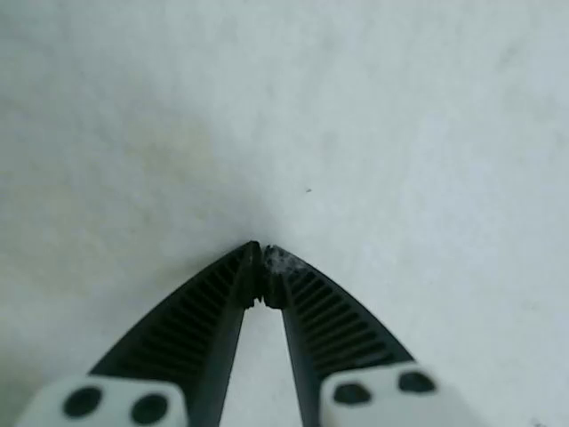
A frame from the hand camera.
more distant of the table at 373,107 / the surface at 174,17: table at 373,107
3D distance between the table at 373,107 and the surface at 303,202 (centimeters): 4.0
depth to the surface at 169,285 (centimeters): 13.5
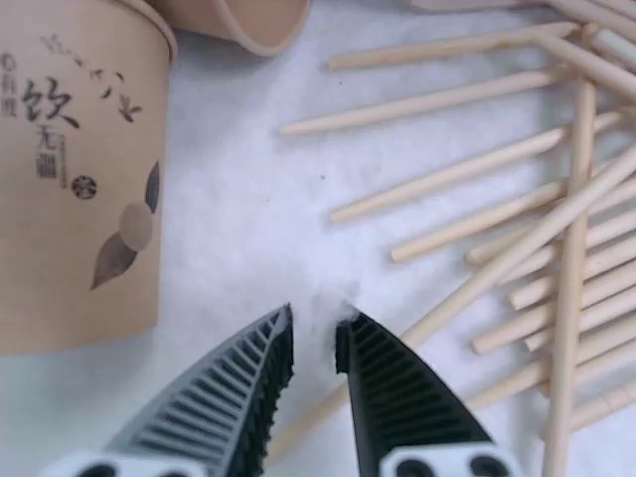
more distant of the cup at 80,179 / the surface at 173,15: surface at 173,15
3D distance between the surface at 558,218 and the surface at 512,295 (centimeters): 2.4
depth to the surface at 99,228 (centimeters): 10.9
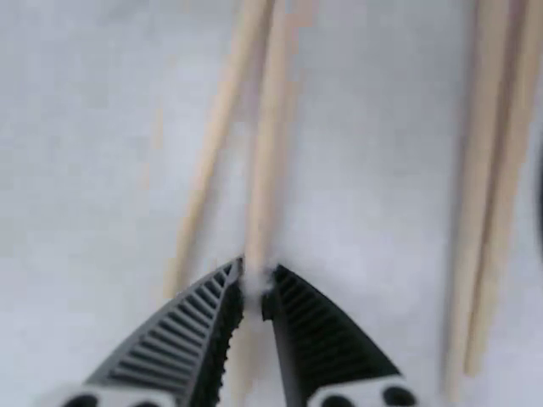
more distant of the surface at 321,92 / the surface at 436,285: surface at 436,285
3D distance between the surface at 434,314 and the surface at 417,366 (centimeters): 2.6
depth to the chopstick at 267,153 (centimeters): 12.7
